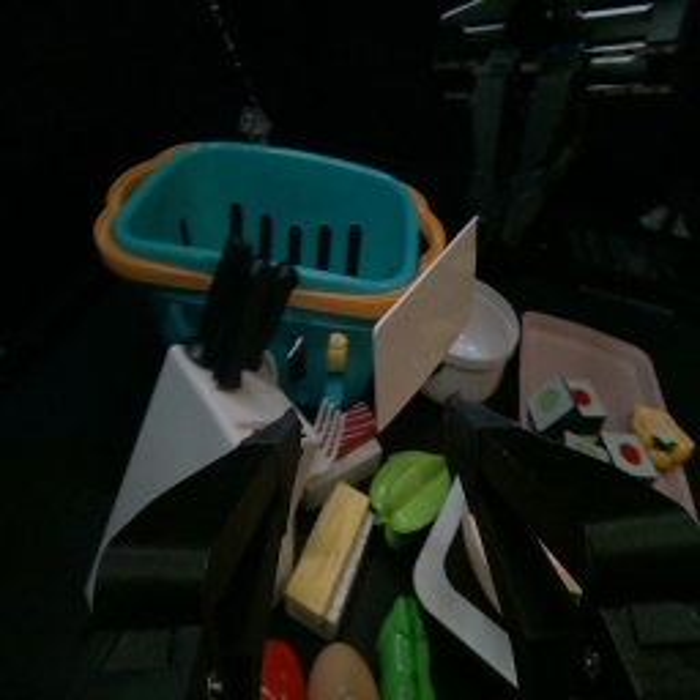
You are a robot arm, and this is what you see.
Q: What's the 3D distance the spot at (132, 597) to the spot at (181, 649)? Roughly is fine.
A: about 1 cm
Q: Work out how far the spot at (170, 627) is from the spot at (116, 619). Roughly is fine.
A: about 1 cm
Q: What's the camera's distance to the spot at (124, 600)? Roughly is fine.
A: about 7 cm
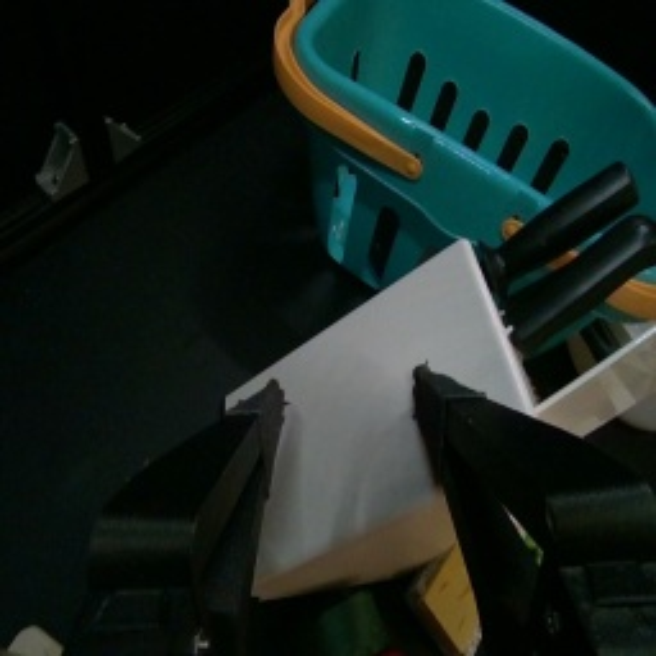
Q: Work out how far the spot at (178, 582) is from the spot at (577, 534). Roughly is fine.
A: about 7 cm
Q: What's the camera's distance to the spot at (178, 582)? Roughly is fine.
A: about 7 cm
